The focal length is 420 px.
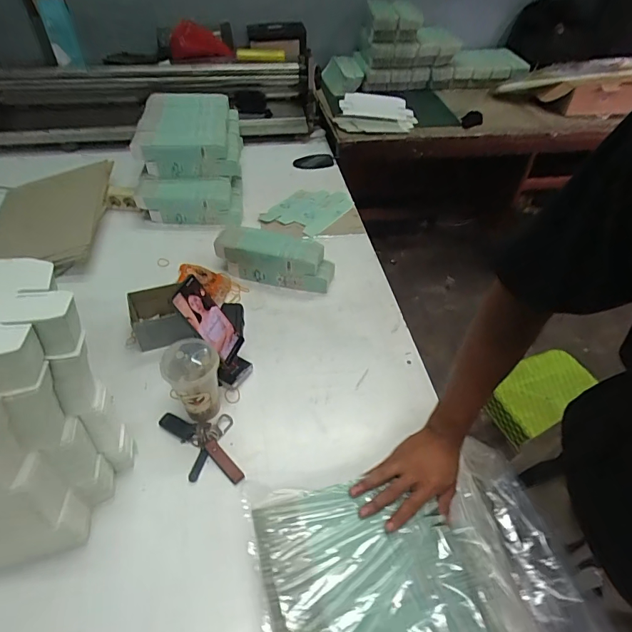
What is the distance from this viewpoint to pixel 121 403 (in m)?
0.749

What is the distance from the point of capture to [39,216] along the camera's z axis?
1.168m

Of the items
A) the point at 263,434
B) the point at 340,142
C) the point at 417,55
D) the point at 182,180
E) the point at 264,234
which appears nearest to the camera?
the point at 263,434

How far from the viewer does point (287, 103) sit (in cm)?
149.2

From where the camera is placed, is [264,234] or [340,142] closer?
[264,234]

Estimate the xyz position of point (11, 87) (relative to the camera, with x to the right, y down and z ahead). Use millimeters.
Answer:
(-975, -733, 1344)

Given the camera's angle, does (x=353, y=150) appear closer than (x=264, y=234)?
No

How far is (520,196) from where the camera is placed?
1.693m

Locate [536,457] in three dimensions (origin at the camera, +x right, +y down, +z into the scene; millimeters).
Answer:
(338, 217, 642)

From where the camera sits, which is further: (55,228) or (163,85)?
(163,85)

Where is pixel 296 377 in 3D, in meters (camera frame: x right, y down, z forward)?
(-0.038, 0.120, 0.814)

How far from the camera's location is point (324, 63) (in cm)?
161.1

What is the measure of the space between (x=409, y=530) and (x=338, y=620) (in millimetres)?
134

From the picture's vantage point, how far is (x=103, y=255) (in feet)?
3.283

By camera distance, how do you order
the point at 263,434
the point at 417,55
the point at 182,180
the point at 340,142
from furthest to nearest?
the point at 417,55 → the point at 340,142 → the point at 182,180 → the point at 263,434

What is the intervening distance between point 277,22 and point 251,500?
1924 mm

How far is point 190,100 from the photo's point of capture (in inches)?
53.44

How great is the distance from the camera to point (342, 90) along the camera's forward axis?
160.3 cm

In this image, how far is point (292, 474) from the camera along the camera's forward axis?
0.677 metres

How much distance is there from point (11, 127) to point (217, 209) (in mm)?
872

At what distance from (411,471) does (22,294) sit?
1.673 feet

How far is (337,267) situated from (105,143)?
3.393 ft

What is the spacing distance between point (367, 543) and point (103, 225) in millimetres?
990
